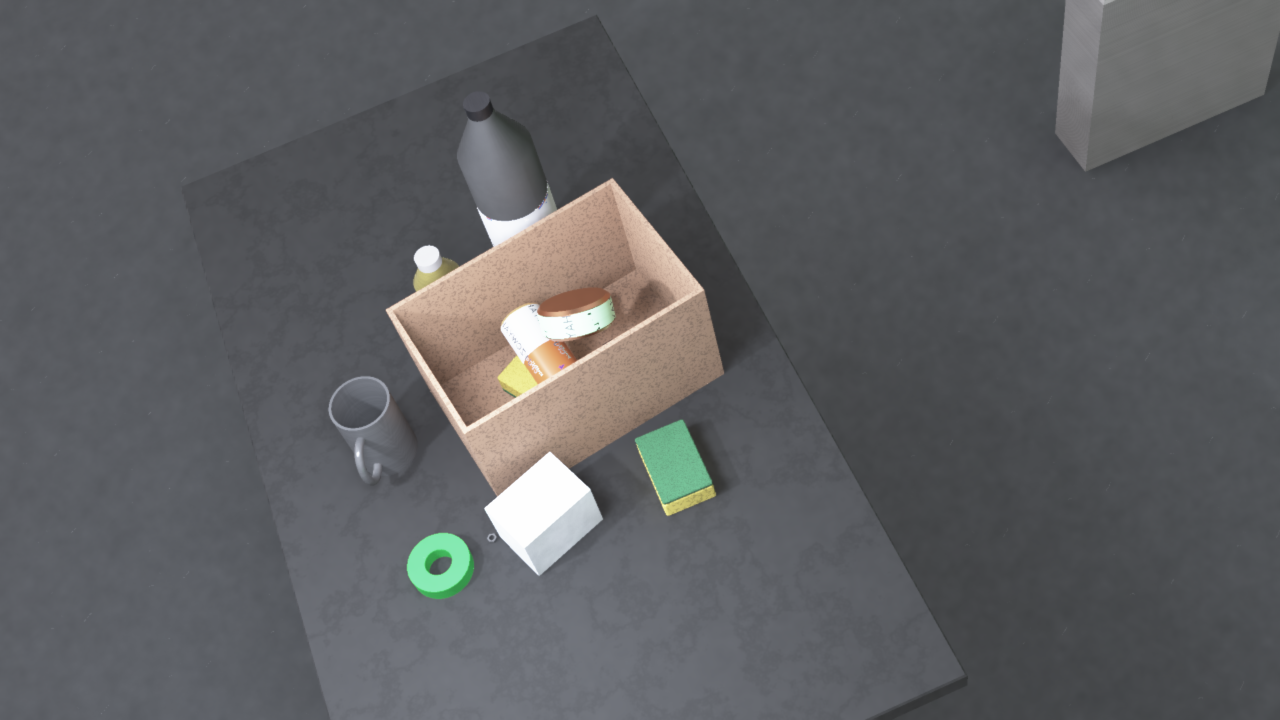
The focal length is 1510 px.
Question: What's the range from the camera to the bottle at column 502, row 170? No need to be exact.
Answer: 1.7 metres

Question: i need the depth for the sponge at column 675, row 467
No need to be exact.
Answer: 1.7 metres

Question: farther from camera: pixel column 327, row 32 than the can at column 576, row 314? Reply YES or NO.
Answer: YES

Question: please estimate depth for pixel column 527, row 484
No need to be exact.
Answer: 1.6 metres

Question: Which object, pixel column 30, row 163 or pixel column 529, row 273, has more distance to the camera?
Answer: pixel column 30, row 163

